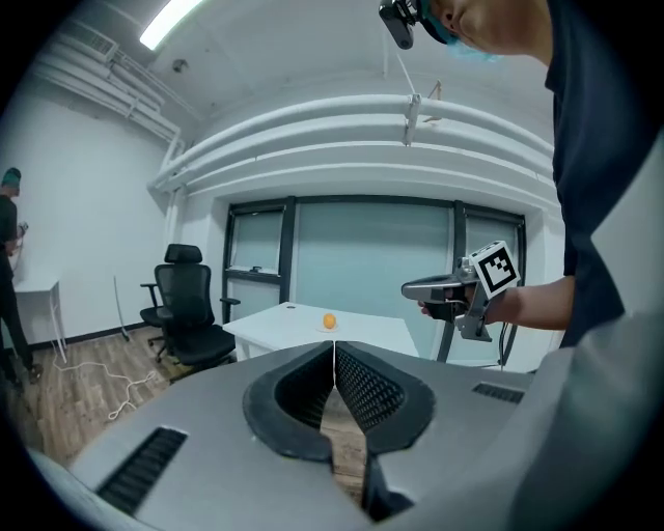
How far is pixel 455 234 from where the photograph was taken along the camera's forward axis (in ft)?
4.151

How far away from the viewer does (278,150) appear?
110.7 centimetres

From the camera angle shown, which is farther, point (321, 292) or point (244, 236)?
point (244, 236)

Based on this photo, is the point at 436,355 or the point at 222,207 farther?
the point at 222,207

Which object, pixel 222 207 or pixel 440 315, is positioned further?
pixel 222 207

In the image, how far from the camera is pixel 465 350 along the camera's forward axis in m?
1.255

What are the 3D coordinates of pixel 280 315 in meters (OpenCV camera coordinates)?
(-0.339, 0.330, 0.961)

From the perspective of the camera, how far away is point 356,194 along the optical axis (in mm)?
1484

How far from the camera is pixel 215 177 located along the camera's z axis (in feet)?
4.909

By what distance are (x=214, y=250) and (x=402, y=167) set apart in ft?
7.370

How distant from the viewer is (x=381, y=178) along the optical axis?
115.3 cm

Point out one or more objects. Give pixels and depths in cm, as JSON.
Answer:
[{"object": "food", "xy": [328, 322], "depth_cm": 81.6}]

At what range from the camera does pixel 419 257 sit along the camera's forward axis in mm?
1421

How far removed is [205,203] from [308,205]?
1.367m

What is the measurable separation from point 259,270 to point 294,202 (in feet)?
2.967

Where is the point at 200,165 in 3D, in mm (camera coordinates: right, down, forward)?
(-1400, -1058, 1199)

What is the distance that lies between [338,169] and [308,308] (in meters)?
1.191

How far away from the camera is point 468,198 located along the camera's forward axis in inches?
44.46
